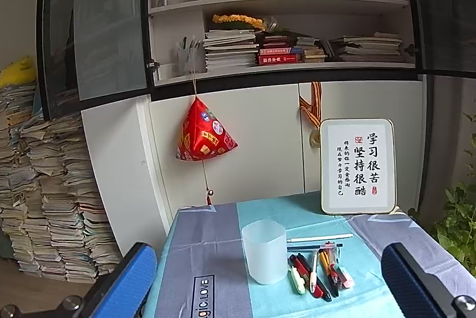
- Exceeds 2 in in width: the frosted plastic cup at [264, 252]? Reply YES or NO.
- YES.
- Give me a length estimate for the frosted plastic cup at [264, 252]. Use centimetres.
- At full length, the frosted plastic cup at [264, 252] measures close to 11.9 cm.
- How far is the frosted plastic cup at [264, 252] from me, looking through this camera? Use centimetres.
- The frosted plastic cup at [264, 252] sits 43.0 cm from the camera.
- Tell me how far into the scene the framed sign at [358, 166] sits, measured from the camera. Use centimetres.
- The framed sign at [358, 166] is at a depth of 65.7 cm.
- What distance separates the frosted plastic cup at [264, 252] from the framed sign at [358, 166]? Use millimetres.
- Taking depth into account, the frosted plastic cup at [264, 252] and the framed sign at [358, 166] are 352 mm apart.
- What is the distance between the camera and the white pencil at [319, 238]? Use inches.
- In this image, the depth of the white pencil at [319, 238] is roughly 22.4 in.
